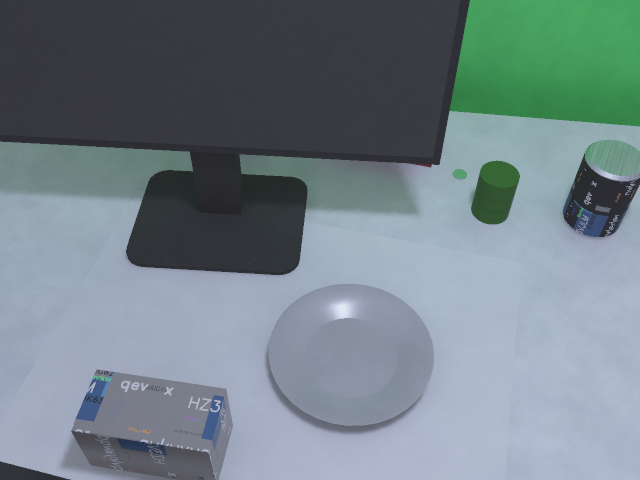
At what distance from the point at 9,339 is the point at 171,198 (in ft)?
0.88

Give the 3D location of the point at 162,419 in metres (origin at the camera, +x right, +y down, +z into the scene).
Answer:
(-0.147, 0.168, 0.658)

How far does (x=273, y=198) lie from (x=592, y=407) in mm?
467

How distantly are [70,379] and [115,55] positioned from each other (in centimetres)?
35.4

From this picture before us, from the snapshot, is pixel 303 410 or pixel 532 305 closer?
pixel 303 410

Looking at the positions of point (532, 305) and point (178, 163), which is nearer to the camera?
point (532, 305)

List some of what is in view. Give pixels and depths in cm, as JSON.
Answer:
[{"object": "can", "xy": [603, 188], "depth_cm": 85.2}, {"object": "plate", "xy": [351, 354], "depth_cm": 79.3}]

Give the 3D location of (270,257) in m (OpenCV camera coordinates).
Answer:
(-0.062, 0.022, 0.878)

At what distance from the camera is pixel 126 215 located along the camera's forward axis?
93.7cm

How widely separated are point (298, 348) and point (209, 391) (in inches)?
5.69

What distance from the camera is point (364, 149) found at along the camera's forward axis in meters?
0.81

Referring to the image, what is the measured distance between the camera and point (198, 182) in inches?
34.87

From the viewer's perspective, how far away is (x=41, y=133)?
0.83m

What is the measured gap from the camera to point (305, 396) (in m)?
0.75

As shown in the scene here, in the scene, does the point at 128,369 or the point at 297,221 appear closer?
the point at 128,369

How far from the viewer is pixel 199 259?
87.5cm

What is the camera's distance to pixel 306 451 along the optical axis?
0.72 metres

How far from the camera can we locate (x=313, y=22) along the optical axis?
2.274 feet
